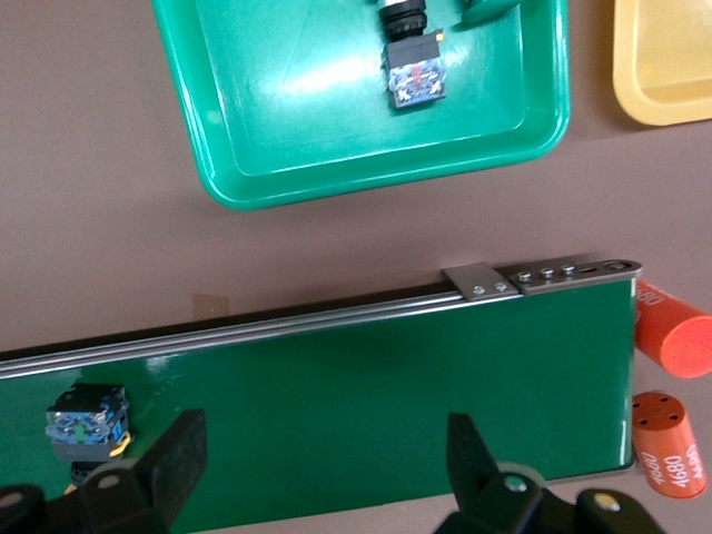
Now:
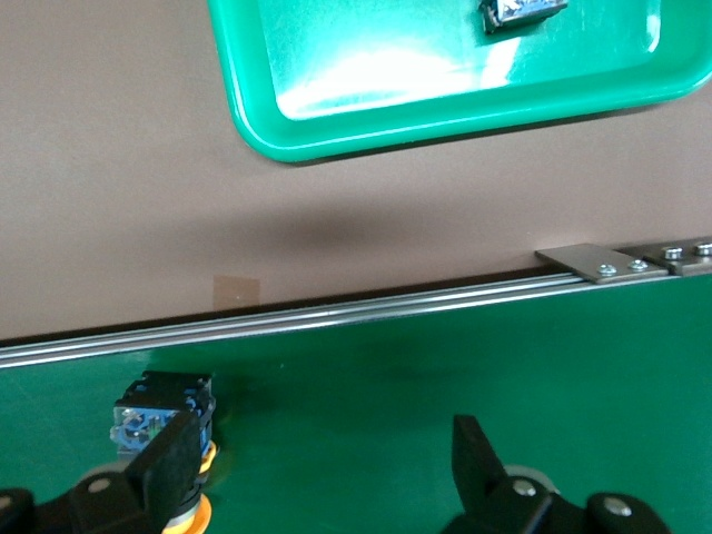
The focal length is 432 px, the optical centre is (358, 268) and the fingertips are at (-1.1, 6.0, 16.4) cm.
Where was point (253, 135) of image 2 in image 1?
[217, 193]
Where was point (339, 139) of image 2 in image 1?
[284, 194]
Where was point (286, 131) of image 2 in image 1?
[243, 189]
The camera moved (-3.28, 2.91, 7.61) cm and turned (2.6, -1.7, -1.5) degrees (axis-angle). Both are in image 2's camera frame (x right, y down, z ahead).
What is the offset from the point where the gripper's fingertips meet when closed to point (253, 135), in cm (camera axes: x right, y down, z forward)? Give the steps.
Match in image 1: (217, 193)
Lens distortion: small
With the camera's turn undone = (217, 193) rotated by (-2.6, 1.7, 1.5) degrees = (234, 210)
Parallax in y = 210 − 135 = 75 px
Pixels from centre = 210 − 268 = -58 px
Depth = (focal length × move down − pixels from centre × move ahead) / parallax = (432 × 2.91 − (-58) × 7.61) / 75 = (1257.12 − (-441.38)) / 75 = 1698.5 / 75 = 22.6 cm
Right of the camera = (x − centre x) × depth / focal length = (253 − 358) × 22.6 / 432 = -5.5 cm
Down from the camera = (y − centre y) × depth / focal length = (135 − 268) × 22.6 / 432 = -7.0 cm
From the fingertips = (right, down, depth) − fingertips = (-5.5, -7.0, 22.6) − (-1.1, 6.0, 16.4) = (-4.4, -13.0, 6.2) cm
Would the fingertips close on that exact spot? no
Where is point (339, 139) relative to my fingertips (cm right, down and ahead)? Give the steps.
Match in image 1: (284, 194)
Lens distortion: small
With the camera's turn undone = (284, 194) rotated by (-2.6, 1.7, 1.5) degrees = (299, 213)
Parallax in y = 213 − 139 = 74 px
Pixels from centre = 213 − 268 = -55 px
Depth = (focal length × move down − pixels from centre × move ahead) / parallax = (432 × 2.91 − (-55) × 7.61) / 74 = (1257.12 − (-418.55)) / 74 = 1675.67 / 74 = 22.6 cm
Right of the camera = (x − centre x) × depth / focal length = (339 − 358) × 22.6 / 432 = -1.0 cm
Down from the camera = (y − centre y) × depth / focal length = (139 − 268) × 22.6 / 432 = -6.7 cm
From the fingertips = (right, down, depth) − fingertips = (-1.0, -6.7, 22.6) − (-1.1, 6.0, 16.4) = (0.1, -12.7, 6.2) cm
Would the fingertips close on that exact spot? no
